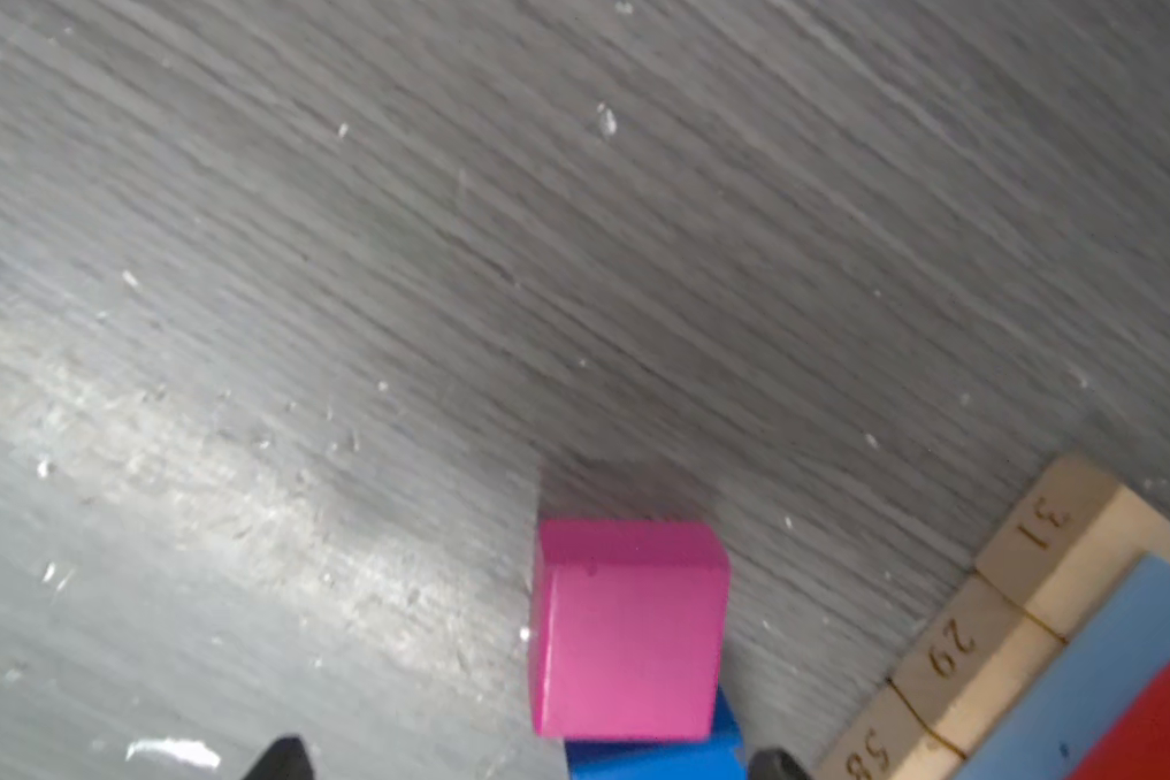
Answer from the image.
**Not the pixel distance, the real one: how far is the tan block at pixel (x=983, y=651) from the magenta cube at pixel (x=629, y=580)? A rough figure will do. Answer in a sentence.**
The 3D distance between the tan block at pixel (x=983, y=651) and the magenta cube at pixel (x=629, y=580) comes to 63 mm.

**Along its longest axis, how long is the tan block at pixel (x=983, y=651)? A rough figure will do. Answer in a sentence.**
Lengthwise, the tan block at pixel (x=983, y=651) comes in at around 24 mm.

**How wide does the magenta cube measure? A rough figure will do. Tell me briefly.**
The magenta cube is roughly 30 mm across.

